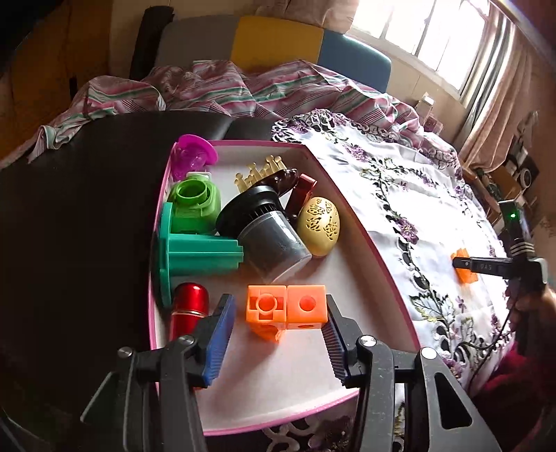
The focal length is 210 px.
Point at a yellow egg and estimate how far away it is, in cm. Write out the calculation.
Location: (317, 228)
Edges: (297, 222), (339, 230)
Apparent span = √((339 - 297)² + (230 - 222)²) = 43 px
Physical span ≈ 4.1 cm
Distance = focal length · physical span / apparent span = 210 · 4.1 / 43 = 20.0 cm
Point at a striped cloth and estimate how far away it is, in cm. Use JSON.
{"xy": [300, 87], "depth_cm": 56.6}
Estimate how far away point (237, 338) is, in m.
0.141
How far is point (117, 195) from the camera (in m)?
0.207
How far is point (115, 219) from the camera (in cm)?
18.6
